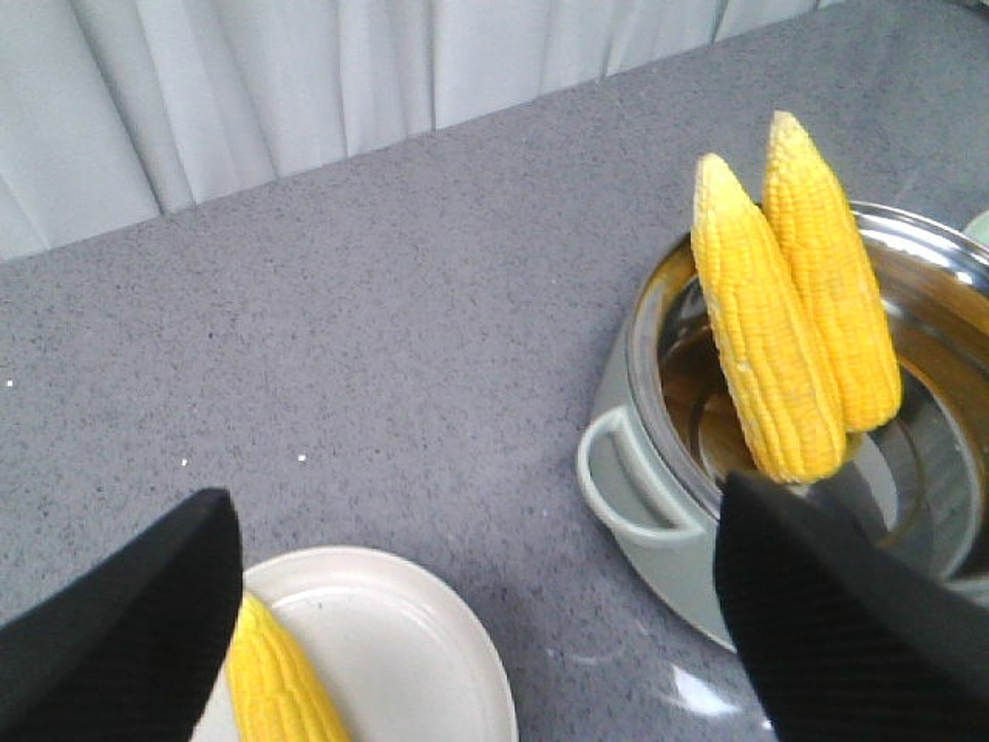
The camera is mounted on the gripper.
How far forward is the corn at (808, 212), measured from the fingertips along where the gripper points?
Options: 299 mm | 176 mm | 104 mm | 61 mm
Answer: 299 mm
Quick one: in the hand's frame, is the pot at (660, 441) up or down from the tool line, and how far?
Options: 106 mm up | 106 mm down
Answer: 106 mm down
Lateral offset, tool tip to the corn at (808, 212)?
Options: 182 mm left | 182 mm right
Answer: 182 mm right
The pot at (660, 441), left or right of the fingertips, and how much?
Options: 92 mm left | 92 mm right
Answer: 92 mm right
